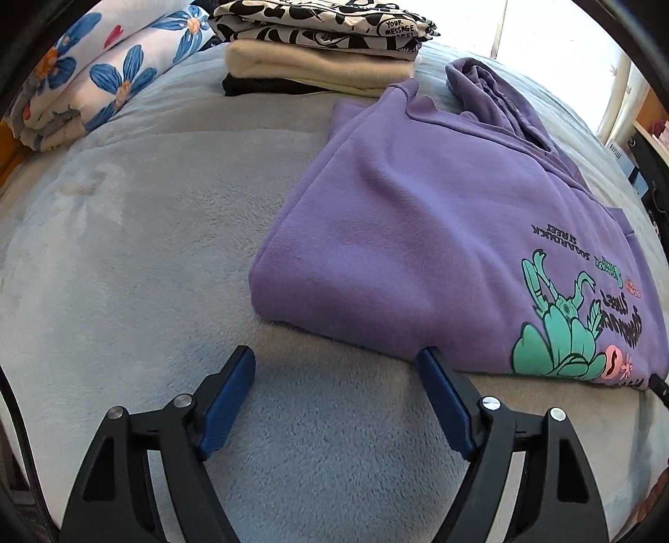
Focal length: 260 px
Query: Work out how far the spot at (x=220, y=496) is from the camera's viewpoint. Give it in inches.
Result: It's about 3.2 in away.
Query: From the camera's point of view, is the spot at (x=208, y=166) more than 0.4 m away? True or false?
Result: False
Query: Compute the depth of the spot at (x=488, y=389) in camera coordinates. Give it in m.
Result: About 0.108 m.
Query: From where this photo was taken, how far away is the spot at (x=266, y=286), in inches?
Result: I'd say 4.2 in.
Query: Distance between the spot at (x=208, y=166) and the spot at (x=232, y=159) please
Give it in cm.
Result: About 2.1 cm apart.
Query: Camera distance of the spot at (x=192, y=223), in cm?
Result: About 15.3 cm.
